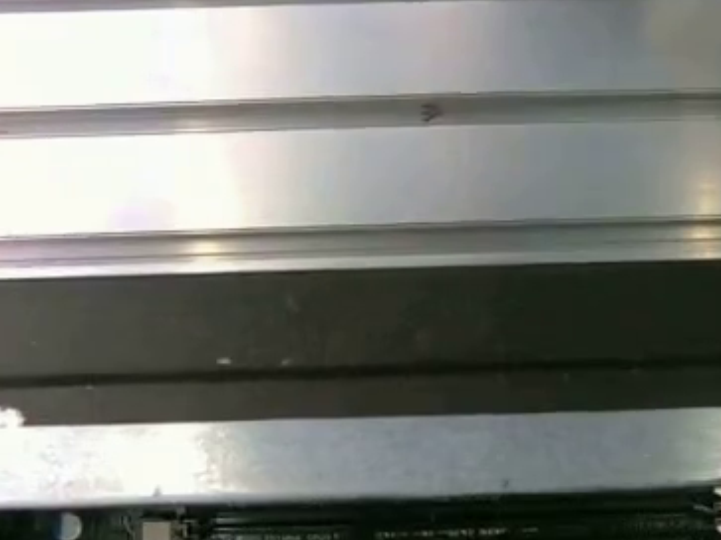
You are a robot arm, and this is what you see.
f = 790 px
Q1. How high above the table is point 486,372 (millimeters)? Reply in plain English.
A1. It's 174mm up.

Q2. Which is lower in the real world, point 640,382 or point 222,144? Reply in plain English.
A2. It's point 222,144.

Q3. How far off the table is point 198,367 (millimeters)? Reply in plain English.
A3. It's 175mm up.

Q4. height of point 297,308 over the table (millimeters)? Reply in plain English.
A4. Its height is 175mm.

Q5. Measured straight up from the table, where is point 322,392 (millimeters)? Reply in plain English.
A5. It's 174mm up.

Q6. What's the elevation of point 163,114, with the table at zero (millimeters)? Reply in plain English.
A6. Its height is 0mm.

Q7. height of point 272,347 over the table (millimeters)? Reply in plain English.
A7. It's 175mm up.

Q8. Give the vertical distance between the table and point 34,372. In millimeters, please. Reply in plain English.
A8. Its height is 174mm.

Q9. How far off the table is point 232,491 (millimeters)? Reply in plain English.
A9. Its height is 173mm.

